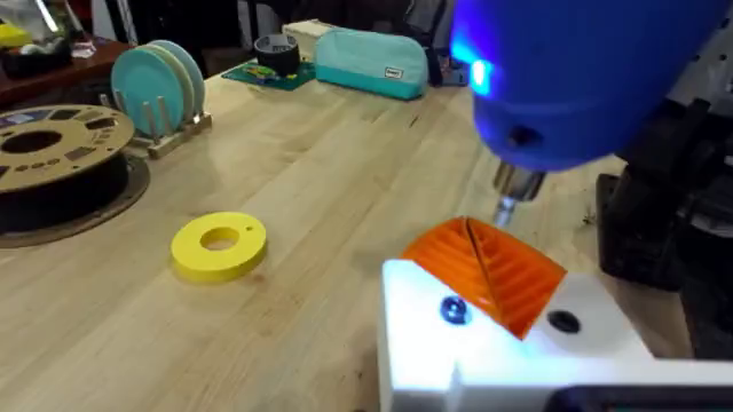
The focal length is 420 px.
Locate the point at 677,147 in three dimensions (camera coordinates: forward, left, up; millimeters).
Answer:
(342, -258, 52)

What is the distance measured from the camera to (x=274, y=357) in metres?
0.319

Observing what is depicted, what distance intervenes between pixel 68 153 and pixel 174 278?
0.592 feet

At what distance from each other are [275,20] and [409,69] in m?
1.564

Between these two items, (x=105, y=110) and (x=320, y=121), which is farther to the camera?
(x=320, y=121)

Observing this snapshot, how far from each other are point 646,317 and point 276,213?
37.4 cm

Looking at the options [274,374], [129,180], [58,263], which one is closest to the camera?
[274,374]

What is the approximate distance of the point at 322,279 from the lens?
388 mm

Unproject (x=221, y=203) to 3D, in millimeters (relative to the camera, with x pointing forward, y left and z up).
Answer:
(480, 163, 8)

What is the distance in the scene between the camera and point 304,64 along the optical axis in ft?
2.861

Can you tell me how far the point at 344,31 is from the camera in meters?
0.783

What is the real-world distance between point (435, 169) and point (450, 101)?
25.9 cm

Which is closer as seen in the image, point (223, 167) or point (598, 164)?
point (223, 167)

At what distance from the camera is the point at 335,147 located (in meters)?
0.601

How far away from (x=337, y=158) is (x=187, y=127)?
22.3 cm

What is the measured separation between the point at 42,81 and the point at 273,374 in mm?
1144

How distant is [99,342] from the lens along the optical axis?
32.4cm

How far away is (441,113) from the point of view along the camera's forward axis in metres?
0.720

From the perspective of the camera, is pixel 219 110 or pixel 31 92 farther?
pixel 31 92

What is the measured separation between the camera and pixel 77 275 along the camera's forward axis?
14.94 inches

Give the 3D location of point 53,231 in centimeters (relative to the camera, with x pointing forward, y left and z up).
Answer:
(42.0, 31.2, -2.2)

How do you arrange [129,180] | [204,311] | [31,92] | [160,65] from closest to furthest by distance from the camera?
[204,311] → [129,180] → [160,65] → [31,92]

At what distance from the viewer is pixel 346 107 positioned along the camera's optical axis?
725 mm
